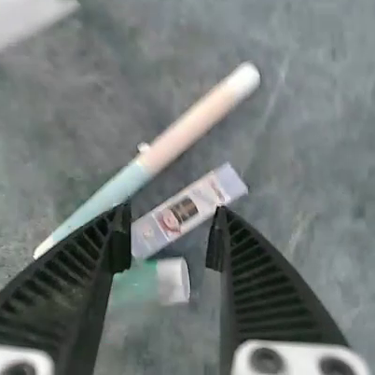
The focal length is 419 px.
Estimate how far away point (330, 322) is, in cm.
8.7
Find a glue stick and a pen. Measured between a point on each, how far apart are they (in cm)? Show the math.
Glue stick: pixel (191, 207), depth ≈ 19.3 cm
Pen: pixel (175, 137), depth ≈ 20.2 cm
Difference in the image plane ≈ 3.3 cm
Depth difference = 20.2 - 19.3 = 0.9 cm
Total distance = sqrt(difference in the image plane^2 + depth difference^2) = sqrt(3.3^2 + 0.9^2) = 3.4 cm
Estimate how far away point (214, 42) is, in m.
0.214
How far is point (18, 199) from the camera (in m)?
0.230
